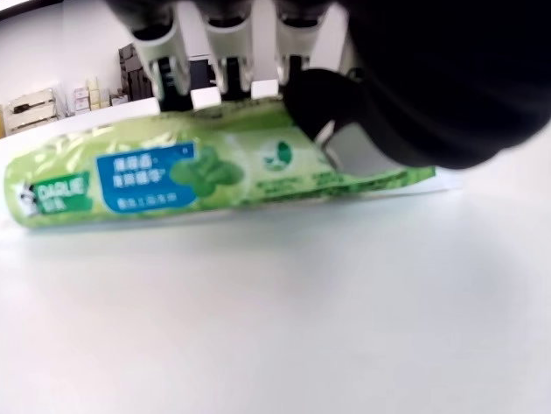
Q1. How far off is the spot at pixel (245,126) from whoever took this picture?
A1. 126 millimeters

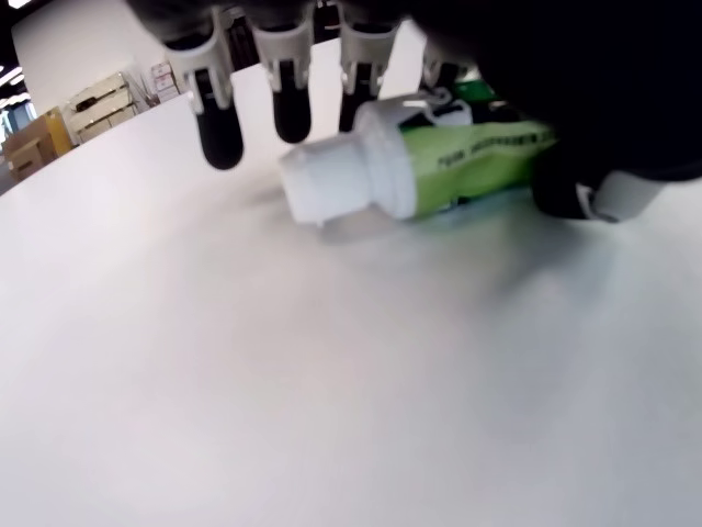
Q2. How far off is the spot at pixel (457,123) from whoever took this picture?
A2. 118 millimeters

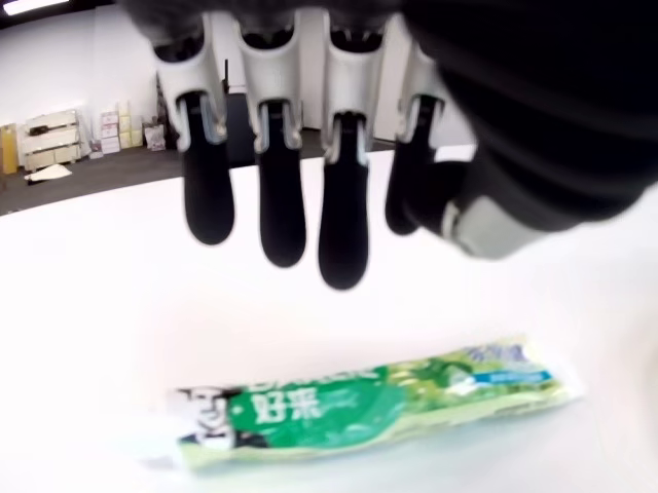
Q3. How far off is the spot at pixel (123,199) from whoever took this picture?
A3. 445 millimeters

